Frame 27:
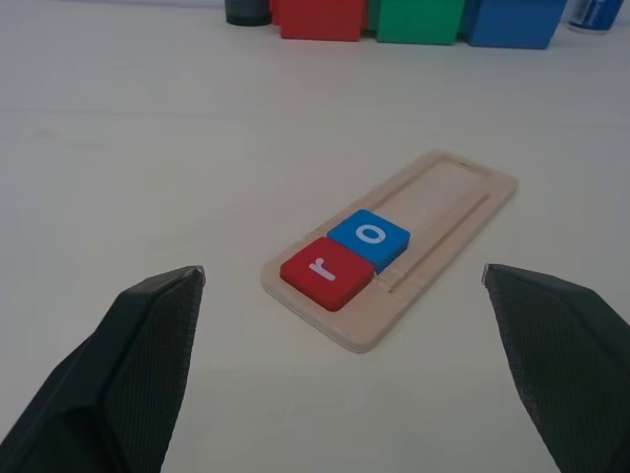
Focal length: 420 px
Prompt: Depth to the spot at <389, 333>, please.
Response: 19.5 cm.

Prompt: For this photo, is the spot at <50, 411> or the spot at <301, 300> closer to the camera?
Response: The spot at <50, 411>.

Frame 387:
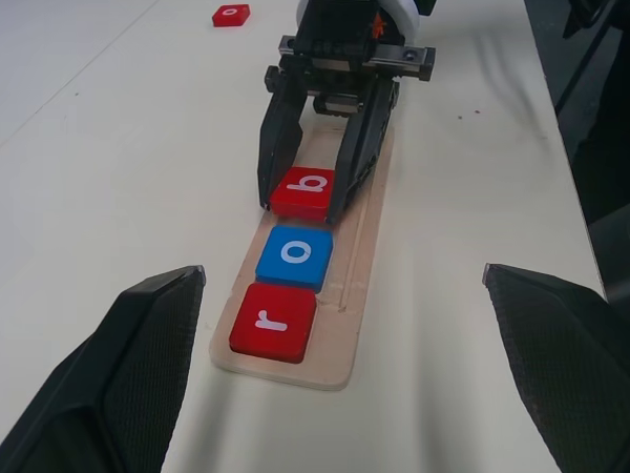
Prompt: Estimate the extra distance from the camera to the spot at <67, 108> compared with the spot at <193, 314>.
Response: 22.2 cm.

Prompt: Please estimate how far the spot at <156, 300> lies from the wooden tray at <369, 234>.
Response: 14.2 cm.

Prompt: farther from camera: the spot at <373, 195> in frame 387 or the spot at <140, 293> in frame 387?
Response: The spot at <373, 195> in frame 387.

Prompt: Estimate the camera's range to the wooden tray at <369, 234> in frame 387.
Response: 20.5 cm.

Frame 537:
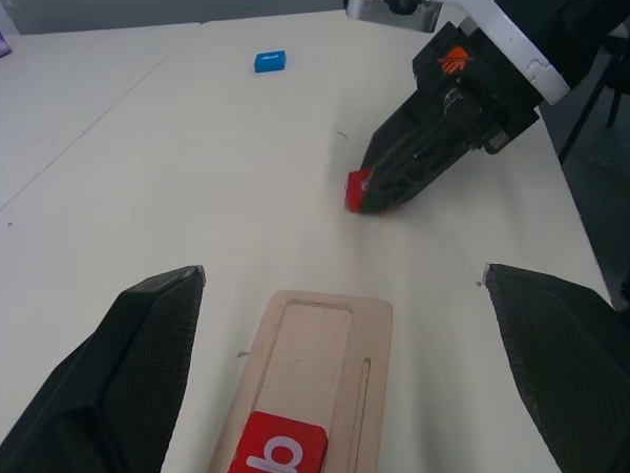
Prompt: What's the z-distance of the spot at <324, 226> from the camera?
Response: 24.4 cm.

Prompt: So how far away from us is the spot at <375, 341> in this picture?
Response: 18.1 cm.

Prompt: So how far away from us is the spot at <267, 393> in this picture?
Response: 16.7 cm.

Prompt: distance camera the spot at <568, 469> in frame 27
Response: 7.1 cm.

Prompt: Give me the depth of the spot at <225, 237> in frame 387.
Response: 20.9 cm.

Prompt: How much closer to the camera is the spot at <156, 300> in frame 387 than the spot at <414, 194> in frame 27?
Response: 21.3 cm.

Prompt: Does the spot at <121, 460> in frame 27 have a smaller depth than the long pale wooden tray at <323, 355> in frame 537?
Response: Yes.

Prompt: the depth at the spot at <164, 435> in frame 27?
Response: 7.4 cm.

